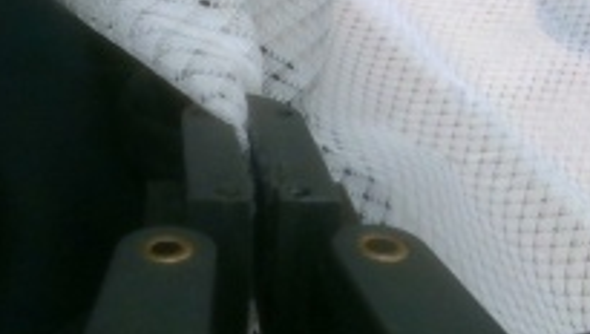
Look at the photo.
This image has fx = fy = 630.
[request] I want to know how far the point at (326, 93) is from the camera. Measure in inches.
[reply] 11.3 in from the camera.
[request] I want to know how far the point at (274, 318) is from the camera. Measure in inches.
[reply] 3.2 in from the camera.
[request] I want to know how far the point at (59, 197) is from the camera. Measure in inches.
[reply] 4.7 in from the camera.
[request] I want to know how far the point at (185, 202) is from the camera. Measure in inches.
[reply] 3.2 in from the camera.
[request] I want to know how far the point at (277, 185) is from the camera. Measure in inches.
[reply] 3.2 in from the camera.
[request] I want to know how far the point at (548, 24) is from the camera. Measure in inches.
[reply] 14.0 in from the camera.
